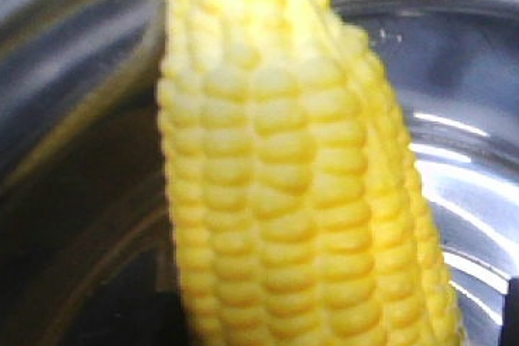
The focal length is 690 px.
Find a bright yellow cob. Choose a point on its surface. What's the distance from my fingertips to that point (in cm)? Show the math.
Where the fingertips would meet: at (343, 327), depth ≈ 12.0 cm
Bright yellow cob: at (320, 304), depth ≈ 9.8 cm
Ahead = object depth − fingertip depth = 9.8 − 12.0 = -2.2 cm
Right of the fingertips ≈ -0.3 cm
Down from the fingertips ≈ -0.9 cm
Straight-line distance = √(ahead² + right² + down²) = √((-2.2)² + (-0.3)² + (-0.9)²) = 2.4 cm
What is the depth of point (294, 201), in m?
0.10
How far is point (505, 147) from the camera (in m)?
0.17
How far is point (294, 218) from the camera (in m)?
0.10
